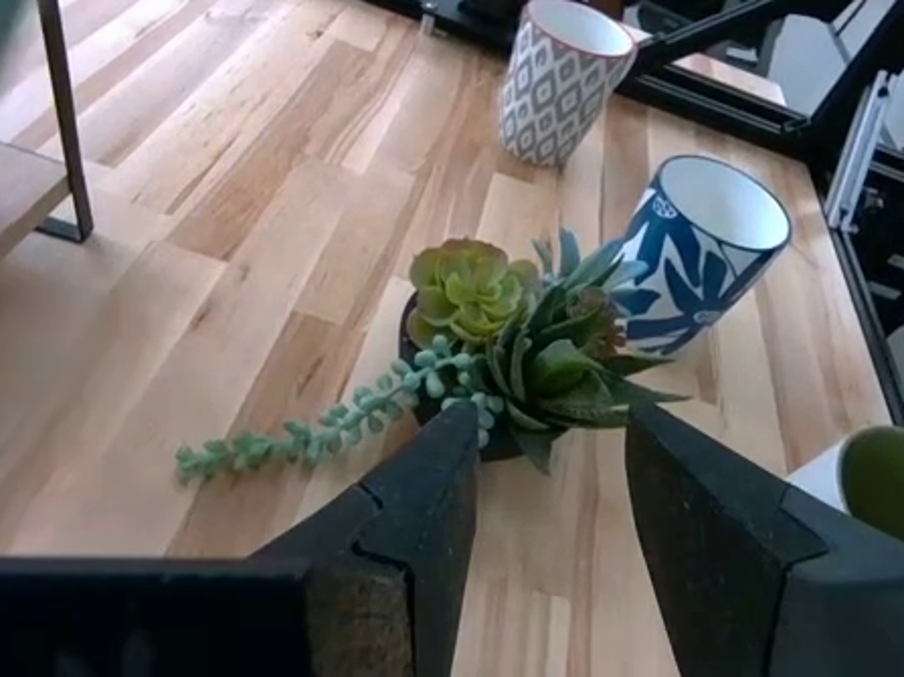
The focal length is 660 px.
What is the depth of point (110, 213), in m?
0.370
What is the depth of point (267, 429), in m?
0.314
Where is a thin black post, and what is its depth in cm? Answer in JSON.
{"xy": [59, 77], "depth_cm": 28.8}
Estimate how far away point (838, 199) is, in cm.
62.2
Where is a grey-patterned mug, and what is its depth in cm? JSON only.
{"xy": [575, 49], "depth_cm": 45.1}
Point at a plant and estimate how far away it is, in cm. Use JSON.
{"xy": [478, 289], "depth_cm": 30.7}
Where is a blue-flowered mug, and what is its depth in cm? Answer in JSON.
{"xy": [706, 235], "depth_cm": 34.6}
